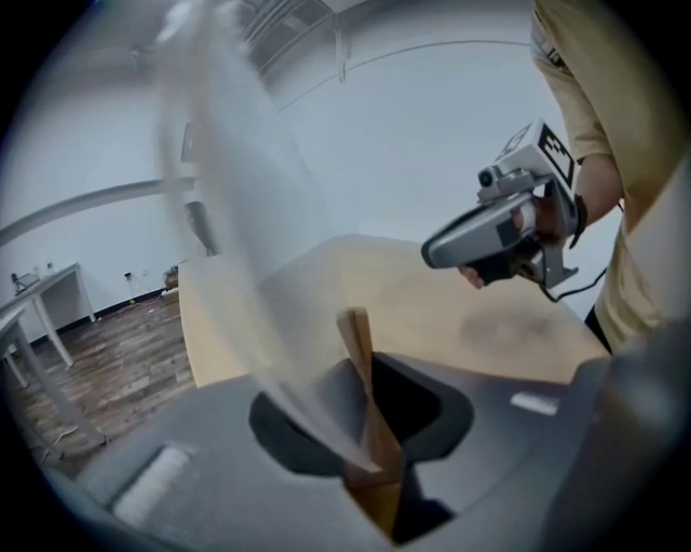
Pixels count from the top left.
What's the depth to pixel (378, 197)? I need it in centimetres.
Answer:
96.4 centimetres from the camera.
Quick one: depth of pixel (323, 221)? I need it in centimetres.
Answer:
127.6 centimetres from the camera.
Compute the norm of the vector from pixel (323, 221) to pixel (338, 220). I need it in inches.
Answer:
Around 6.4 inches, point to point.
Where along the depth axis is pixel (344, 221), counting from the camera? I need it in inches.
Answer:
45.4 inches from the camera.
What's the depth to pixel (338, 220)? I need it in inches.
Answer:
About 46.7 inches.
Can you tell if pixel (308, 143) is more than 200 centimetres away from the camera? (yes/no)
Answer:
no
